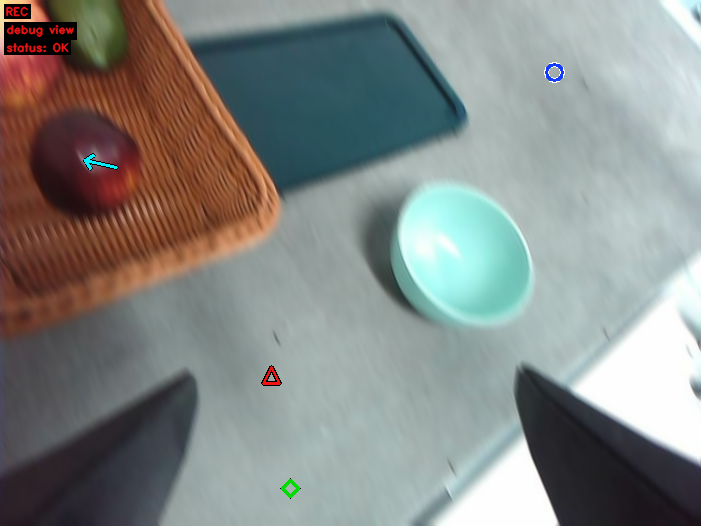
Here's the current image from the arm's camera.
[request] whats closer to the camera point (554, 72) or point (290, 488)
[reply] point (290, 488)
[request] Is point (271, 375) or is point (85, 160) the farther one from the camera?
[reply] point (271, 375)
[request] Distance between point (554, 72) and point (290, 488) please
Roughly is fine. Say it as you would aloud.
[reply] fifty-nine centimetres
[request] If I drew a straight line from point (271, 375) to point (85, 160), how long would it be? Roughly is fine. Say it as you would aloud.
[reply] eighteen centimetres
